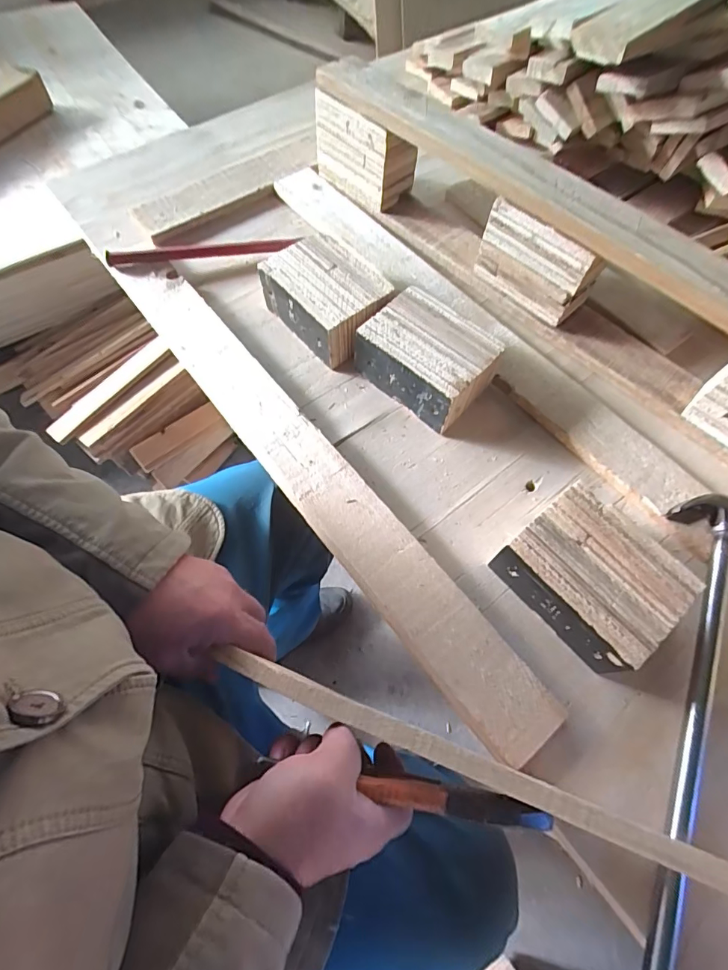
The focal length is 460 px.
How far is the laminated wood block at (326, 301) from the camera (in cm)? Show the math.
Edge pixels: (259, 265), (352, 357)
Actual size ~ 14.1 cm
Apparent size = sqrt((352 - 259)**2 + (357 - 265)**2) = 131 px
Depth = focal length * actual size / apparent size = 460 * 14.1 / 131 = 49.5 cm
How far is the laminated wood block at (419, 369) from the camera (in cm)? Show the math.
Edge pixels: (373, 316), (478, 396)
Actual size ~ 13.3 cm
Apparent size = sqrt((478 - 373)**2 + (396 - 316)**2) = 132 px
Depth = focal length * actual size / apparent size = 460 * 13.3 / 132 = 46.3 cm
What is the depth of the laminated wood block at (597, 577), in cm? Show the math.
Edge pixels: (537, 514), (665, 640)
Actual size ~ 14.6 cm
Apparent size = sqrt((665 - 537)**2 + (640 - 514)**2) = 180 px
Depth = focal length * actual size / apparent size = 460 * 14.6 / 180 = 37.3 cm
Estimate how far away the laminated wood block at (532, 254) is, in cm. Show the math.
Edge pixels: (483, 232), (587, 297)
Actual size ~ 13.2 cm
Apparent size = sqrt((587 - 483)**2 + (297 - 232)**2) = 123 px
Depth = focal length * actual size / apparent size = 460 * 13.2 / 123 = 49.4 cm
